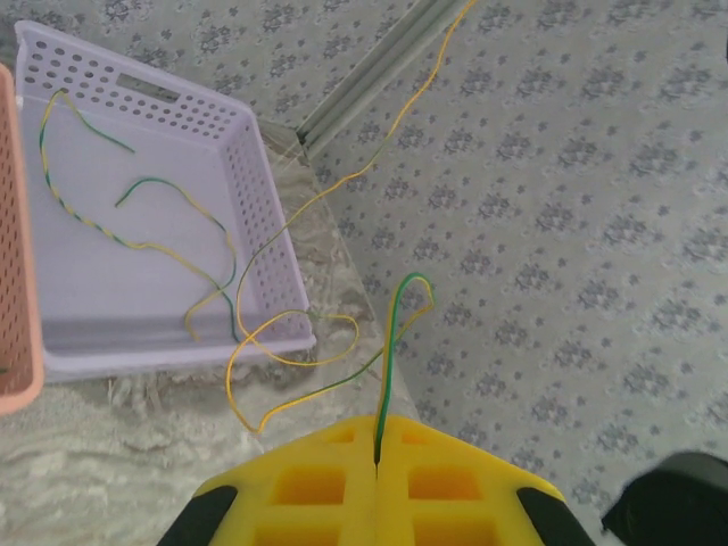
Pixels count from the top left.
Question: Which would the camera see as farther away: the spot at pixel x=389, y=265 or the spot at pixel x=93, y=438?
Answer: It would be the spot at pixel x=389, y=265.

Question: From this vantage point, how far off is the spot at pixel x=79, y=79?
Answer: It's 46.5 cm away.

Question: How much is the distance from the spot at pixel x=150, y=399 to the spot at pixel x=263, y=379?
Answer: It comes to 12.7 cm.

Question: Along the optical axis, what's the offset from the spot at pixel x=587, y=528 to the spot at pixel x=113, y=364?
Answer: My estimate is -26.3 cm.

